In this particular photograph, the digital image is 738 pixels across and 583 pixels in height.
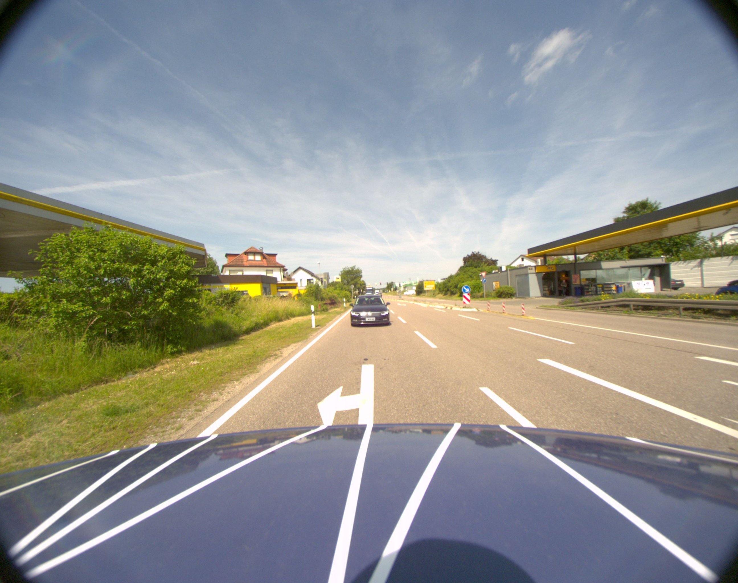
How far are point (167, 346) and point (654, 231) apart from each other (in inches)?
1060

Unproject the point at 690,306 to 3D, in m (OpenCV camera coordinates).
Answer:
(12.71, 0.49, 10.29)

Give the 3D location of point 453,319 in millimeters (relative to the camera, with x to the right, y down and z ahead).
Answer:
(4712, 1409, 14695)

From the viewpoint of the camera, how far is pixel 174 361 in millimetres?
6855

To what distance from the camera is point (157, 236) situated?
1731 cm

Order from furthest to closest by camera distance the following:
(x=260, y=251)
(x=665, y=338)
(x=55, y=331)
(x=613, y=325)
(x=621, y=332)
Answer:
(x=260, y=251), (x=613, y=325), (x=621, y=332), (x=665, y=338), (x=55, y=331)

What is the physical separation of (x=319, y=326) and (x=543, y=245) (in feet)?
81.8

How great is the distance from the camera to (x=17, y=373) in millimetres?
4399

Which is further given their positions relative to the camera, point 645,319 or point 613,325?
point 645,319

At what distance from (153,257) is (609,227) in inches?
1047

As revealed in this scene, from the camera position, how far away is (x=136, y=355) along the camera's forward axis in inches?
246

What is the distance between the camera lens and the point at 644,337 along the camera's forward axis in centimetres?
823

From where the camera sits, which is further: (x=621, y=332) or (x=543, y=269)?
(x=543, y=269)

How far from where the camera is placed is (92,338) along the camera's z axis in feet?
19.4

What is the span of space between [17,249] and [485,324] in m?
28.6

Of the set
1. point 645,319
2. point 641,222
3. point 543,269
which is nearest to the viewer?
point 645,319

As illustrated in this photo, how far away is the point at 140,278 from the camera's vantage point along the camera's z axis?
642cm

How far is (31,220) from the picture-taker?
11297 mm

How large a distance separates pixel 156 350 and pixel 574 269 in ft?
112

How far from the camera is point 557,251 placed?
25561 millimetres

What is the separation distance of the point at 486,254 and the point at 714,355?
7756cm

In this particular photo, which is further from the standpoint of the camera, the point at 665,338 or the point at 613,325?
the point at 613,325

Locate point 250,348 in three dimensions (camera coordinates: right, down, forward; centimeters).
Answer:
(-397, 179, 857)
